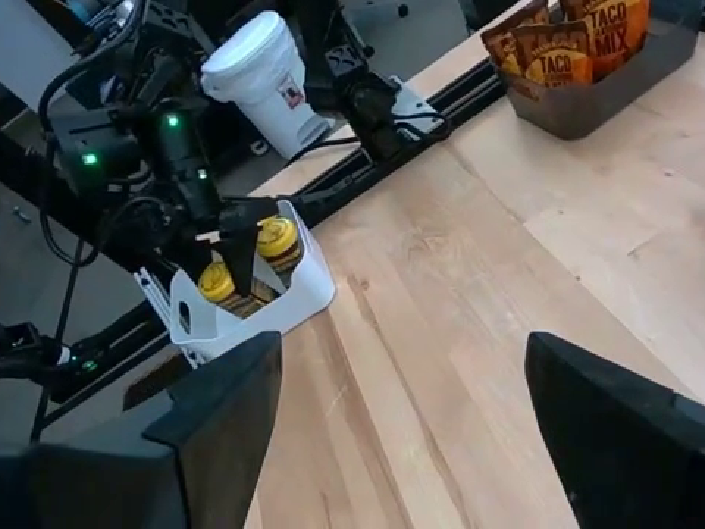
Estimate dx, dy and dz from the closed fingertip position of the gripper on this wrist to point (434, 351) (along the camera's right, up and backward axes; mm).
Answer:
(69, -67, -361)

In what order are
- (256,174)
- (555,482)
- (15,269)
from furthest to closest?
(15,269)
(256,174)
(555,482)

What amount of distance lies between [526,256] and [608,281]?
0.082 metres

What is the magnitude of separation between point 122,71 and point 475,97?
0.433 metres

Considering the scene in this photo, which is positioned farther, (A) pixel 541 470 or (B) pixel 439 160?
(B) pixel 439 160

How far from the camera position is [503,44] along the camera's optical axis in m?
0.529

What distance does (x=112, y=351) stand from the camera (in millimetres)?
741

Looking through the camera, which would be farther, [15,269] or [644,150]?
[15,269]

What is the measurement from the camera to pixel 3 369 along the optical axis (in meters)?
0.670

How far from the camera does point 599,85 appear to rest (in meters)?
0.492

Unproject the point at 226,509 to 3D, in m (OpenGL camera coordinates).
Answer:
(-0.020, -0.038, -0.074)

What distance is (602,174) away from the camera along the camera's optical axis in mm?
491

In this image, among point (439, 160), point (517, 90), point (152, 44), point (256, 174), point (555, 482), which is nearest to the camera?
point (555, 482)

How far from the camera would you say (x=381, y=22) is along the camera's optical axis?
2.987 m

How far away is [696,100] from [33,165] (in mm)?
711

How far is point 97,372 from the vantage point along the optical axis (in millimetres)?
740

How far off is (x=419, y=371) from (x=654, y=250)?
0.239m

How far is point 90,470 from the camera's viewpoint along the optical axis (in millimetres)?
41

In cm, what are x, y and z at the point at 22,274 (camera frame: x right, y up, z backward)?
(-237.8, -6.9, -343.0)

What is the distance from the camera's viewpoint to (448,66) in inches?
29.41

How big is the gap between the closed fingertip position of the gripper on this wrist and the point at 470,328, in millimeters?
374

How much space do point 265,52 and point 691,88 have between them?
201.7 centimetres

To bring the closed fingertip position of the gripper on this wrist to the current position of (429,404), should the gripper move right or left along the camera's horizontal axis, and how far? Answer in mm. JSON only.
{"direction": "right", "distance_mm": 60}

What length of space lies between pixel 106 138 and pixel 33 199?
0.170 m

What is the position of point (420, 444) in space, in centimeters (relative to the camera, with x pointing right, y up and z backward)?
(6.1, -16.0, -42.1)

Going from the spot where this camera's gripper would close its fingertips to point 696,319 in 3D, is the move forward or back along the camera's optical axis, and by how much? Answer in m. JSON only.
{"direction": "forward", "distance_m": 0.259}
